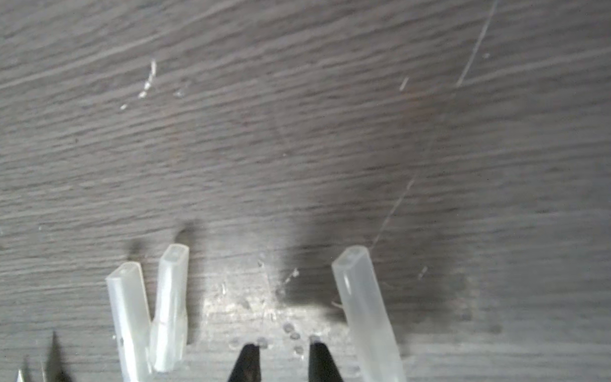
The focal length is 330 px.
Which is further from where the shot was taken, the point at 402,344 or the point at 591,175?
the point at 402,344

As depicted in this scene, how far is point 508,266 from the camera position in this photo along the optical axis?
0.09 m

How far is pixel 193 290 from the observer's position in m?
0.12

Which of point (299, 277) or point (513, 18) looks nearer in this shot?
point (513, 18)

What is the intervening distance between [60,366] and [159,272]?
8.1cm

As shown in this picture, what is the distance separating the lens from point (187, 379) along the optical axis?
0.442 ft

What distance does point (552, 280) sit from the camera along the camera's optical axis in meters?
0.09

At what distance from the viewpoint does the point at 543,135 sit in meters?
0.08

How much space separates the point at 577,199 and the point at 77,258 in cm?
16.5

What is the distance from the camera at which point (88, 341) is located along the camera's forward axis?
14.2 cm

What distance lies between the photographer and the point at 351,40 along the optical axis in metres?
0.09

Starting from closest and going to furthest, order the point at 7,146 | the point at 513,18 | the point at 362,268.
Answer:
the point at 513,18 < the point at 362,268 < the point at 7,146

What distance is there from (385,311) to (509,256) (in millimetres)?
37

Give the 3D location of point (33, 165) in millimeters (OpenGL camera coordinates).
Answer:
(-103, 9, -121)

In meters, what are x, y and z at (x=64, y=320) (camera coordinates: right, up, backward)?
(-0.103, -0.051, -0.142)

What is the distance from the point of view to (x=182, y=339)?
128mm

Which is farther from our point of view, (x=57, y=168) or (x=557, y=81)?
(x=57, y=168)

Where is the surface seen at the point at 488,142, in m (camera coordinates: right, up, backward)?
(0.046, 0.012, -0.086)

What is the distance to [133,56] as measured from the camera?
0.10m

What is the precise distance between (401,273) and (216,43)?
0.08m

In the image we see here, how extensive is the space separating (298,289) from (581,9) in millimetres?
100

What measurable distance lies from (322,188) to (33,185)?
11.2 cm

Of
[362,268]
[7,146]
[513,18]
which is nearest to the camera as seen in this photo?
[513,18]
